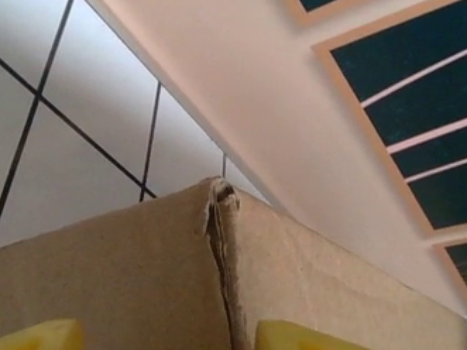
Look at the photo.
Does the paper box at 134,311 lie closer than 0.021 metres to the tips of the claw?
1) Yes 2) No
1

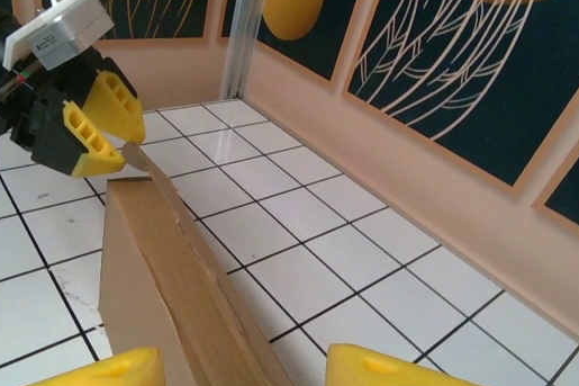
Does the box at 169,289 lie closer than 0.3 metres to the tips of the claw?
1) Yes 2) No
1

